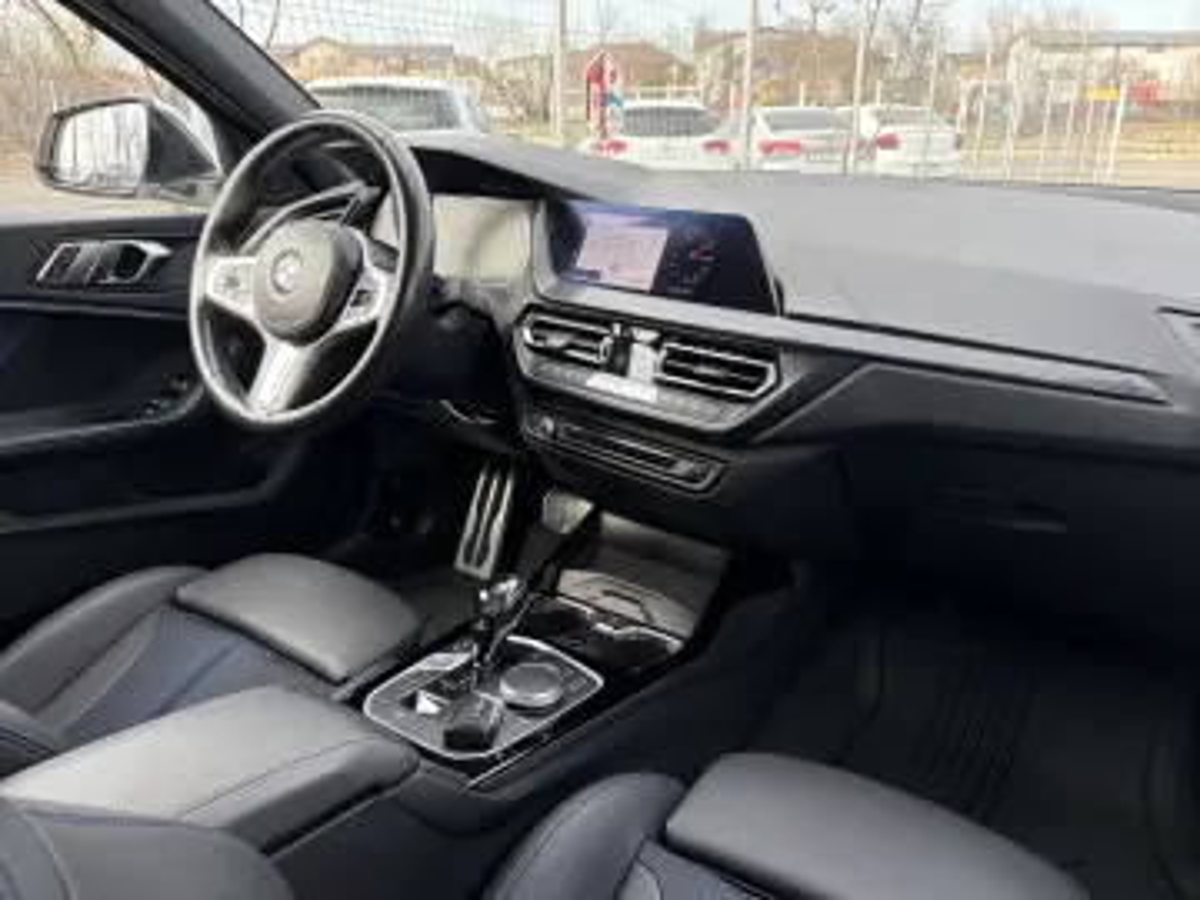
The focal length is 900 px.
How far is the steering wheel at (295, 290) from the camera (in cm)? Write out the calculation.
Edges: (312, 109), (310, 428)
True span ~ 36.5 cm
Apparent span = sqrt((312 - 310)**2 + (428 - 109)**2) = 319 px
Depth = focal length * true span / apparent span = 900 * 36.5 / 319 = 103.0 cm
